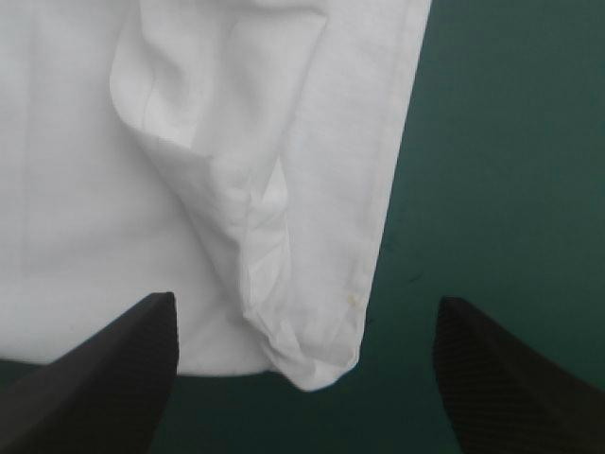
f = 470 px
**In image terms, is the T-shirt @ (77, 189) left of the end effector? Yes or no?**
Yes

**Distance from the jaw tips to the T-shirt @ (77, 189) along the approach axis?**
Approx. 0.087m

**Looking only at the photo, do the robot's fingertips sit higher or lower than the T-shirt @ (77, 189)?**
Lower

